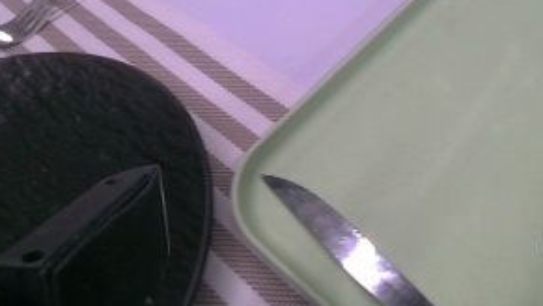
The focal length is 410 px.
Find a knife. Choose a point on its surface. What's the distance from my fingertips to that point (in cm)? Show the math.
Where the fingertips would meet: at (348, 183), depth ≈ 11.4 cm
Knife: at (372, 271), depth ≈ 17.0 cm
Forward = object depth − fingertip depth = 17.0 − 11.4 = 5.6 cm
Right of the fingertips ≈ 1.5 cm
Down from the fingertips ≈ 4.1 cm
Straight-line distance = √(forward² + right² + down²) = √(5.6² + 1.5² + 4.1²) = 7.1 cm
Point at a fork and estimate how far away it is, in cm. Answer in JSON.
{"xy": [51, 2], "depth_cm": 27.7}
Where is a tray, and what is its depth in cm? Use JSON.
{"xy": [534, 69], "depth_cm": 22.0}
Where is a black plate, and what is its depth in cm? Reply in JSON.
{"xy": [40, 124], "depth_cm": 20.7}
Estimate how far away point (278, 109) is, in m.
0.220
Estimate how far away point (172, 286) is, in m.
0.155
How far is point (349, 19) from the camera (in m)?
0.253
